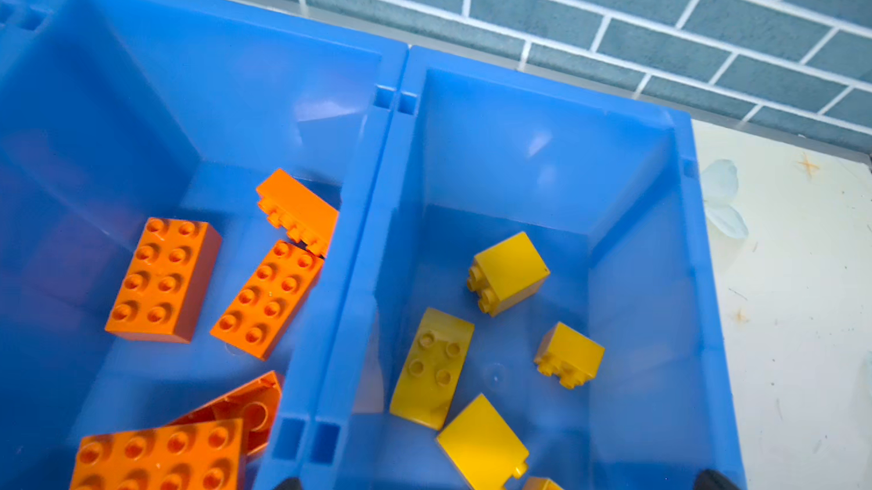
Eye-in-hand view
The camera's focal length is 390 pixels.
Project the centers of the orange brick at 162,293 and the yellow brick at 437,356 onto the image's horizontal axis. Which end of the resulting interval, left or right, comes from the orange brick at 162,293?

Left

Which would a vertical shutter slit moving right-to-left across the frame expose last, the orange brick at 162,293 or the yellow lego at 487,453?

The orange brick

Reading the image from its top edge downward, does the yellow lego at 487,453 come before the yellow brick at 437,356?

No

